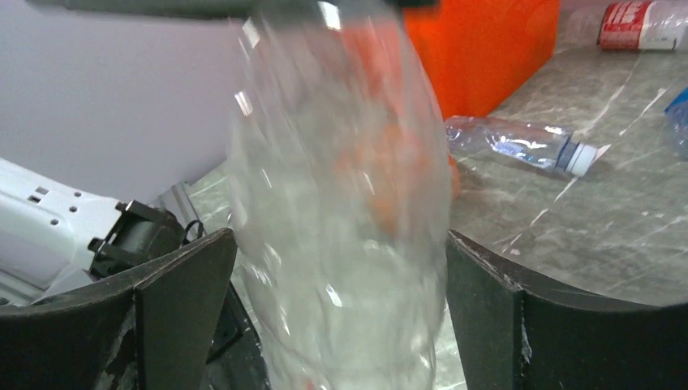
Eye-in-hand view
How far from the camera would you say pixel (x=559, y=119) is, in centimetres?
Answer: 44.4 cm.
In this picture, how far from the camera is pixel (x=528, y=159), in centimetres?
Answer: 38.0 cm.
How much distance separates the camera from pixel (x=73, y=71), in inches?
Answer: 20.0 in.
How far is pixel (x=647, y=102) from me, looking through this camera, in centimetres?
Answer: 41.2 cm.
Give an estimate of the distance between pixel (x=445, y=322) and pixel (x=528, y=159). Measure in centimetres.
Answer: 19.6 cm.
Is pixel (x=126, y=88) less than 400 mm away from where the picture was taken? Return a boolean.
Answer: False
